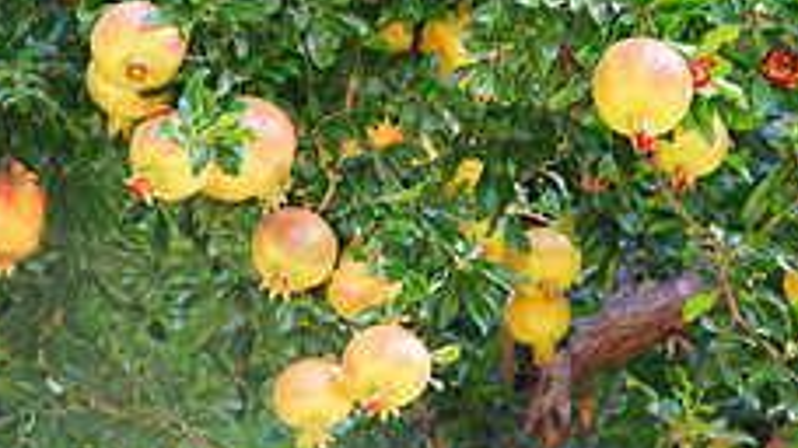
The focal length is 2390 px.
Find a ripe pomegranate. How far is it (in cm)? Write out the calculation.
Location: (642, 89)
Endpoints: (635, 40), (649, 148)
Size in pixels = √((649 − 635)² + (148 − 40)²) = 109 px
Actual size ≈ 9.2 cm
Distance from the camera = focal length × actual size ÷ size in pixels = 2390 × 9.2 ÷ 109 = 201.7 cm
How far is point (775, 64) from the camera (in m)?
2.358
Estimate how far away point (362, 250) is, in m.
2.182
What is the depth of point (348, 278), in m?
2.243
